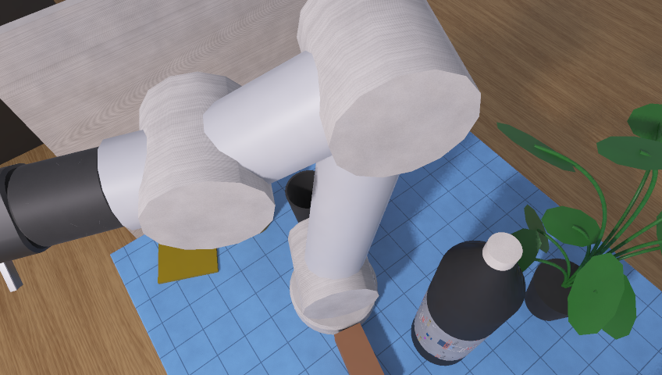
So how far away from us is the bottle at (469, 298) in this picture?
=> 411 millimeters
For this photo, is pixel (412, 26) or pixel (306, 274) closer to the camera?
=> pixel (412, 26)
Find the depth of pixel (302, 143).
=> 301 millimeters
